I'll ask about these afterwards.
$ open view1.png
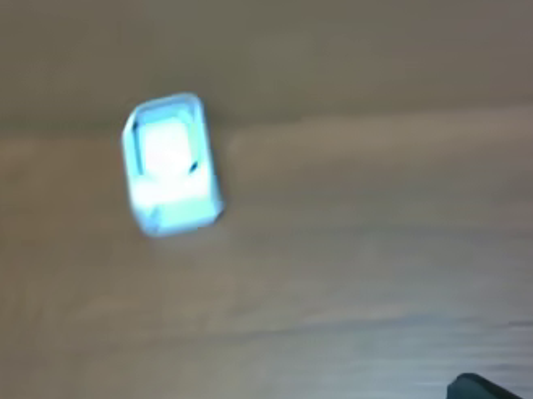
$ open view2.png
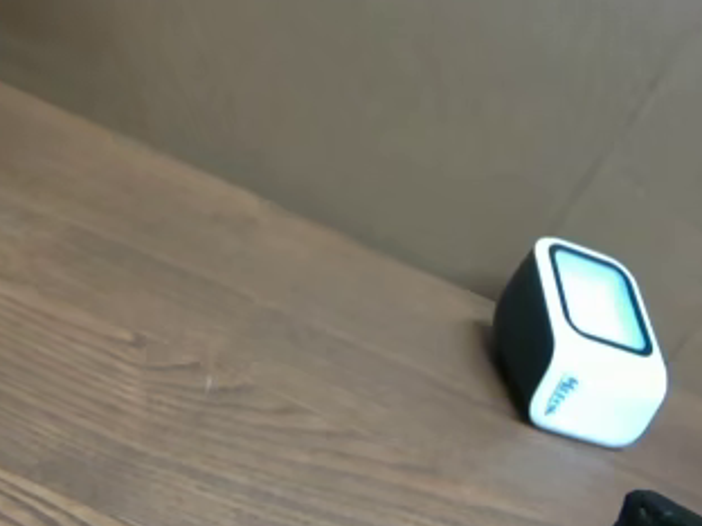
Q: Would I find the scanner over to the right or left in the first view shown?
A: left
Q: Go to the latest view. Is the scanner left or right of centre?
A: right
